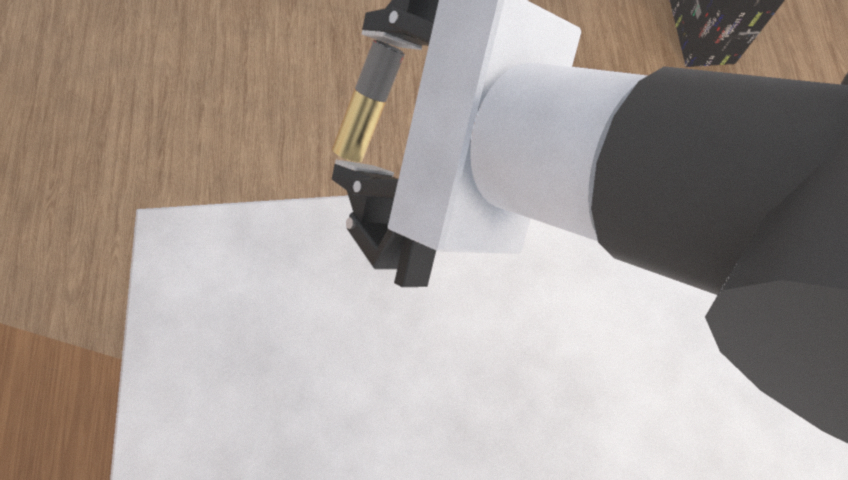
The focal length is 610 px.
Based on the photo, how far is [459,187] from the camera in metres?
0.193

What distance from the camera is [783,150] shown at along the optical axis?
124 millimetres

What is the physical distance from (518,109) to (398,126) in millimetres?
1123

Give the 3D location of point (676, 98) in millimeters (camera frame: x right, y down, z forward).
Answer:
(60, -33, 144)

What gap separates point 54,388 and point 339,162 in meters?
0.597

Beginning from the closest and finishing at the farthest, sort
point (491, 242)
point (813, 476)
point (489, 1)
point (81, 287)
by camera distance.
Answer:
point (489, 1) → point (491, 242) → point (813, 476) → point (81, 287)

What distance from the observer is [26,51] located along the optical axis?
4.435 ft

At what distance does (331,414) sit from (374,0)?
1.256m

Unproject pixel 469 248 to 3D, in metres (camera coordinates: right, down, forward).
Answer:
(0.015, 0.003, 0.205)

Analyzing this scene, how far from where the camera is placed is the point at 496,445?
292 millimetres

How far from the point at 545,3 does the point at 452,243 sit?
1.318 meters

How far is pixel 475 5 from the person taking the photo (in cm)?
18.9

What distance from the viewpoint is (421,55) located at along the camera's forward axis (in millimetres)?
1334

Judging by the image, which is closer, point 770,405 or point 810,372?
point 810,372

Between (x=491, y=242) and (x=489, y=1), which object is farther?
(x=491, y=242)

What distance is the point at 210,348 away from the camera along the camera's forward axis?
0.309 m

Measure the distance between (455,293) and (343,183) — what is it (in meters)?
0.095

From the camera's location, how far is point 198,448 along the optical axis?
0.962 feet

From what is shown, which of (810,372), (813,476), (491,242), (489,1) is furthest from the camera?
(813,476)

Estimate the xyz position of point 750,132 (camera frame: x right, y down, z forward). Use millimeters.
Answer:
(69, -23, 129)

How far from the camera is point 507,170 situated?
17.8 cm

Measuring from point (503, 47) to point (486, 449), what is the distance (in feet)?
0.622

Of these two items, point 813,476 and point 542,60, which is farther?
point 813,476
